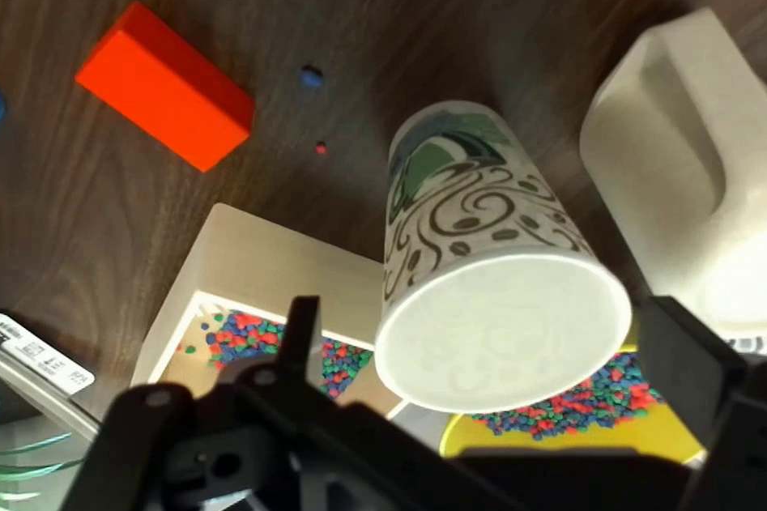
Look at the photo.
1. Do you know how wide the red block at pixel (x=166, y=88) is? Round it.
approximately 4 centimetres
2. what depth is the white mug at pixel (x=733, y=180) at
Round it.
approximately 19 centimetres
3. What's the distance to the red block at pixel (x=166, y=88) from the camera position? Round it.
approximately 22 centimetres
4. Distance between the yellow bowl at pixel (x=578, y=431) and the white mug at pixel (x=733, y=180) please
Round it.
approximately 28 centimetres
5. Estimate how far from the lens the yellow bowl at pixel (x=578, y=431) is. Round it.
approximately 42 centimetres
